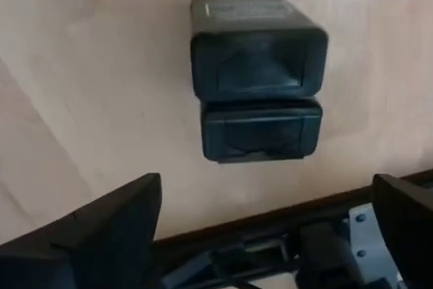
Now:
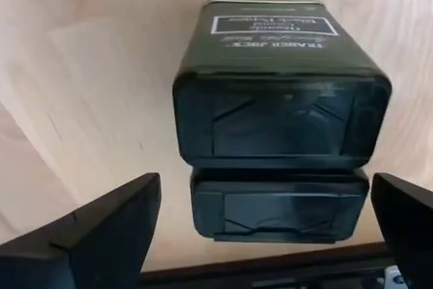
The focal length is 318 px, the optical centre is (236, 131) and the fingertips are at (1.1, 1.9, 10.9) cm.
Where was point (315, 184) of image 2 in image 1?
[286, 109]
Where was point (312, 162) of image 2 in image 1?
[283, 93]
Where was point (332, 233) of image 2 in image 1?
[300, 150]
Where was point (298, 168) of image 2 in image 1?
[274, 98]
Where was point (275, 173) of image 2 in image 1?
[259, 103]
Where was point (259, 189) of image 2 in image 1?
[248, 116]
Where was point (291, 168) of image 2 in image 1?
[269, 99]
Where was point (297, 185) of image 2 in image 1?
[274, 111]
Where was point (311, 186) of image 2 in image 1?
[283, 111]
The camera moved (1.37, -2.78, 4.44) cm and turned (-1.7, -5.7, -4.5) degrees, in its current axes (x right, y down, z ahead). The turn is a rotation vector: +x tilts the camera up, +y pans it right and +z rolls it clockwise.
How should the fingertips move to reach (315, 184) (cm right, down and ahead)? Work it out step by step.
In image 1: (286, 109)
Lens distortion: small
Corrected for the turn = (286, 109) rotated by (1.7, 5.7, 4.5) degrees = (321, 104)
Shift in y = 104 - 184 = -80 px
Pixels from centre = 104 - 131 = -27 px
Depth = (focal length * move down - pixels from centre * move ahead) / shift = (318 * (-2.78) - (-27) * 4.44) / (-80) = (-884.04 - (-119.88)) / (-80) = -764.16 / (-80) = 9.6 cm
Right of the camera = (x - centre x) * depth / focal length = (315 - 236) * 9.6 / 318 = 2.4 cm
Down from the camera = (y - centre y) * depth / focal length = (184 - 131) * 9.6 / 318 = 1.6 cm
Offset = (right, down, depth) - fingertips = (2.4, 1.6, 9.6) - (1.1, 1.9, 10.9) = (1.3, -0.3, -1.3) cm
Between the fingers? yes
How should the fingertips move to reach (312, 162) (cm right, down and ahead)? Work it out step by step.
In image 1: (283, 93)
Lens distortion: small
Corrected for the turn = (283, 93) rotated by (1.7, 5.7, 4.5) degrees = (319, 88)
Shift in y = 88 - 162 = -74 px
Pixels from centre = 88 - 131 = -43 px
Depth = (focal length * move down - pixels from centre * move ahead) / shift = (318 * (-2.78) - (-43) * 4.44) / (-74) = (-884.04 - (-190.92)) / (-74) = -693.12 / (-74) = 9.4 cm
Right of the camera = (x - centre x) * depth / focal length = (312 - 236) * 9.4 / 318 = 2.2 cm
Down from the camera = (y - centre y) * depth / focal length = (162 - 131) * 9.4 / 318 = 0.9 cm
Offset = (right, down, depth) - fingertips = (2.2, 0.9, 9.4) - (1.1, 1.9, 10.9) = (1.1, -1.0, -1.5) cm
Between the fingers? maybe
